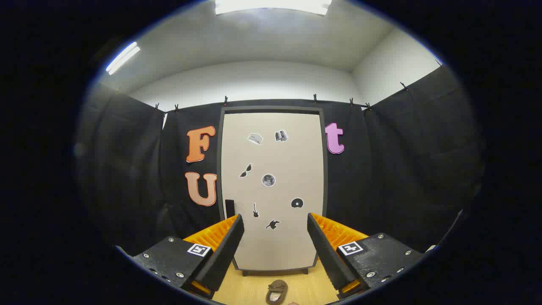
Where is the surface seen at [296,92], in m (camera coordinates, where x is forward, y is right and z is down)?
(1.369, 0.238, -0.840)

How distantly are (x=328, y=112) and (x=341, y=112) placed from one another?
123 millimetres

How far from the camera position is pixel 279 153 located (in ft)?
1.41

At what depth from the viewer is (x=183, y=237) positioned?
82.0 centimetres

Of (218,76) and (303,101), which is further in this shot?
(218,76)

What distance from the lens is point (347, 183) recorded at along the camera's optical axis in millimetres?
963

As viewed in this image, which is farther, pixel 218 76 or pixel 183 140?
pixel 218 76

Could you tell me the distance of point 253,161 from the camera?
1.386 feet

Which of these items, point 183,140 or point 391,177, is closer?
point 391,177

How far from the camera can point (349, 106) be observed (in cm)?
100.7

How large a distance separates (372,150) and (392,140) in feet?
0.75

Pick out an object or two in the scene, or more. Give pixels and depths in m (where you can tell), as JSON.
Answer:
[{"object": "light wooden floor", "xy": [245, 288]}, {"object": "small dark handle", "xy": [229, 208], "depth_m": 0.385}, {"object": "brown shoe", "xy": [276, 291]}, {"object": "shoe cabinet", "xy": [273, 161], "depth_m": 0.425}]

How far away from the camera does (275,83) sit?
1372 mm

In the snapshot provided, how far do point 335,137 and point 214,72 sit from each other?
168.2 cm

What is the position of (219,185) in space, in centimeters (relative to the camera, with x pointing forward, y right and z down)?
(41.0, -17.7, 10.1)

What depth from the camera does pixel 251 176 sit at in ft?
1.37

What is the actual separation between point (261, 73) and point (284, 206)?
1.68m

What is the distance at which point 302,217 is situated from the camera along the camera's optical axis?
1.340ft
